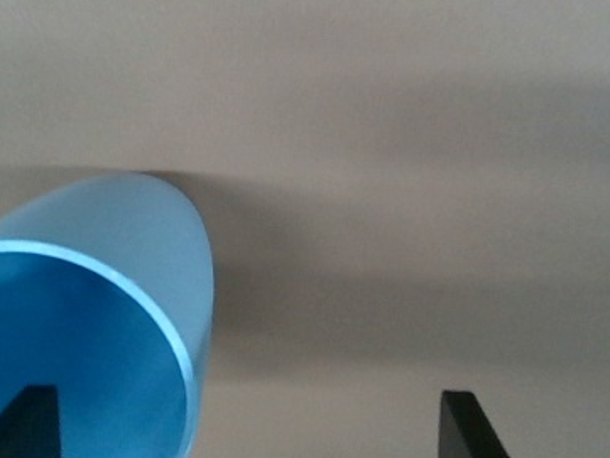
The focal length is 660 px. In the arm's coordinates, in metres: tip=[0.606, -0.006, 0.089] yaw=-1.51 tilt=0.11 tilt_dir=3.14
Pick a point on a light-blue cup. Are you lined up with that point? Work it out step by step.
Light-blue cup: pixel (78, 294)
Where the gripper would land: (269, 268)
Offset right in the picture ≈ -0.071 m
Offset up in the picture ≈ -0.006 m
Picture right, in the arm's axes = (cos(yaw), sin(yaw)) = (cos(-1.51), sin(-1.51)) = (0.061, -0.998)
Picture up, in the arm's axes = (-sin(yaw), cos(yaw)) = (0.998, 0.061)
Move = offset right × picture right + offset up × picture up = -0.071 × (0.061, -0.998) + (-0.006) × (0.998, 0.061) = (-0.010, 0.070) m
New position = tip + move = (0.606, -0.006) + (-0.010, 0.070) = (0.596, 0.064) m
Distance to move = √((-0.010)² + 0.070²) = 0.071 m
Lined up (within 0.02 m)? 0.071 ≥ 0.02, so no
